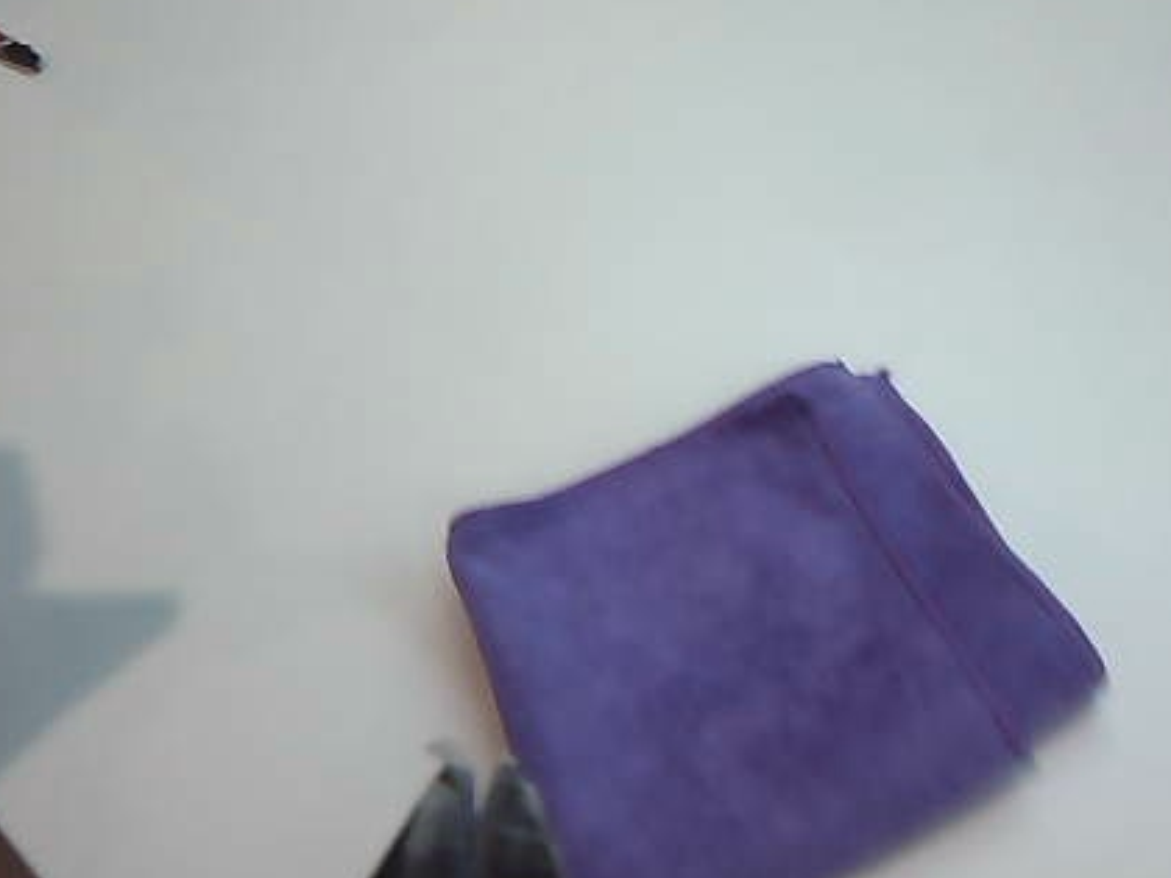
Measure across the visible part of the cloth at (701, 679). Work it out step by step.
Physical size ≈ 15.9 cm
Endpoints: (519, 757), (1009, 549)
Apparent size = √((1009 − 519)² + (757 − 549)²) = 532 px
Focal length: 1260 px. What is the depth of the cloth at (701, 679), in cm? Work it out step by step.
Distance = focal length × physical size ÷ apparent size = 1260 × 15.9 ÷ 532 = 37.7 cm
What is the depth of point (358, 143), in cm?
59.3
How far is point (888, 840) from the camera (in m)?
0.348
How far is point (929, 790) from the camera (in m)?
0.346
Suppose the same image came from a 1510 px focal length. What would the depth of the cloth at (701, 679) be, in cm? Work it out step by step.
Distance = focal length × physical size ÷ apparent size = 1510 × 15.9 ÷ 532 = 45.1 cm
